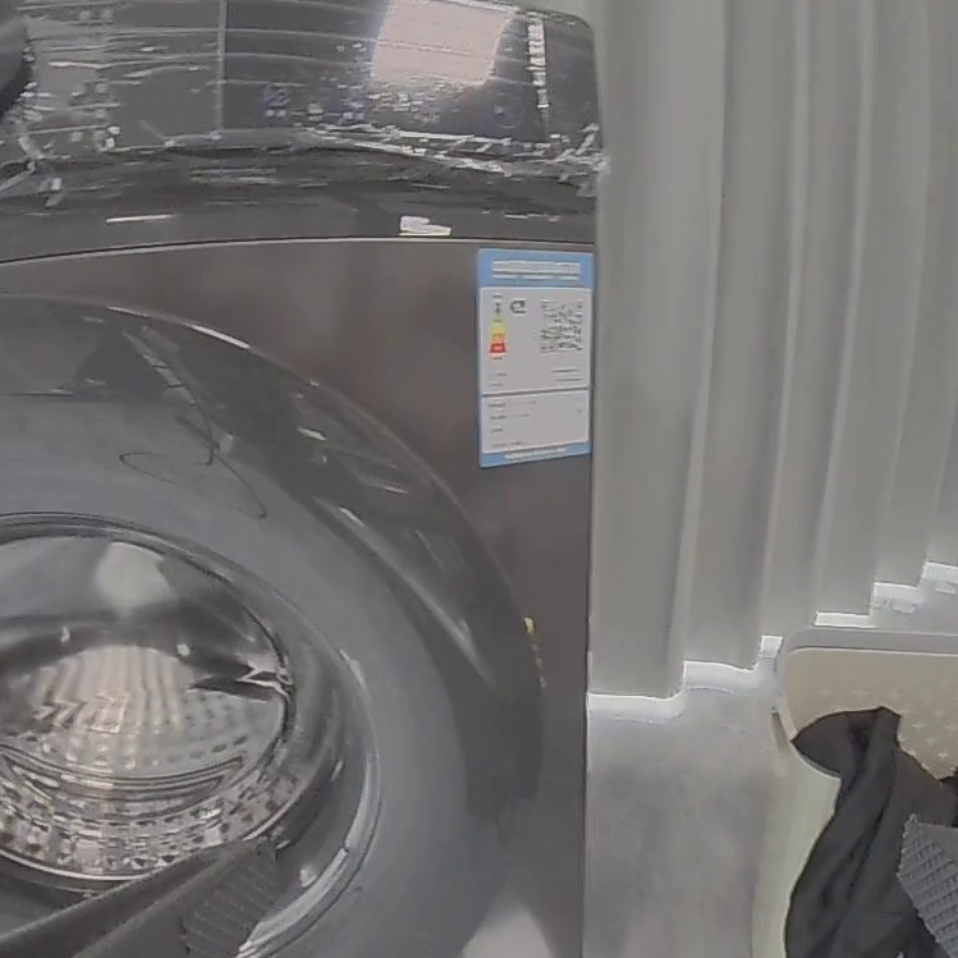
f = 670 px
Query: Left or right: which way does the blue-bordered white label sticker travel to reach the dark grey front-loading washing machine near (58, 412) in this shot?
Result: left
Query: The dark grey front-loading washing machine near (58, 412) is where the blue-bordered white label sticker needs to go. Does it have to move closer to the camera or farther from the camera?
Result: closer
